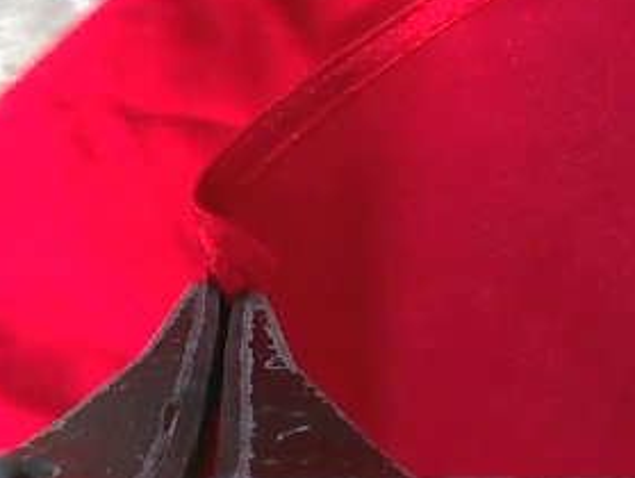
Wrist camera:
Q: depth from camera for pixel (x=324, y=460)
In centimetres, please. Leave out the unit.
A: 8.1
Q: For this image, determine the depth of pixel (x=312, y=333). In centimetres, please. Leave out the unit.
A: 18.8
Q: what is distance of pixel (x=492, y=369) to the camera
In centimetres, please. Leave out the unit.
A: 18.7
